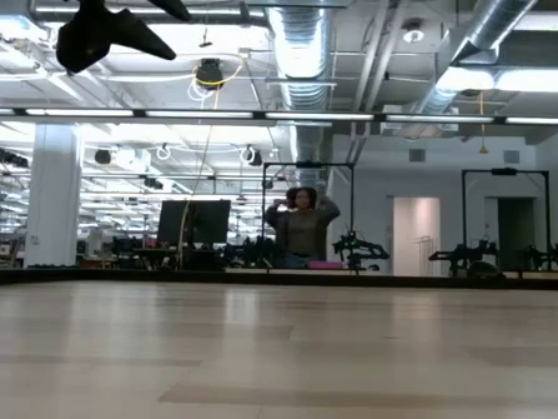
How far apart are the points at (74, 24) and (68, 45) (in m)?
0.022
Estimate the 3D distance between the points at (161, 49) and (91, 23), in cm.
6.4
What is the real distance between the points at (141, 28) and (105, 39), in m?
0.039
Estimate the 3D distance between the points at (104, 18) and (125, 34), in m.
0.026
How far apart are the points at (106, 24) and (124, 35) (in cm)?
1.9
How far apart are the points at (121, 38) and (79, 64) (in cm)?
6.2
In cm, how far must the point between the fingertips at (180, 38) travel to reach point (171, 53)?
1.9
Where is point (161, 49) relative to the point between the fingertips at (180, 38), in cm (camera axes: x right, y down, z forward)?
-2.0, 0.9, 0.5
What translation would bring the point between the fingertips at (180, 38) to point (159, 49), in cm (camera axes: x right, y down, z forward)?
-2.2, 0.9, 0.3
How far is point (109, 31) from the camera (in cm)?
38.1
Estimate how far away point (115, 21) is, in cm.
39.3
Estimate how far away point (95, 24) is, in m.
0.378
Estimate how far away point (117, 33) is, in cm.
38.5
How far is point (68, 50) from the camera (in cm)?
39.8
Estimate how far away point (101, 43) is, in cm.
38.9
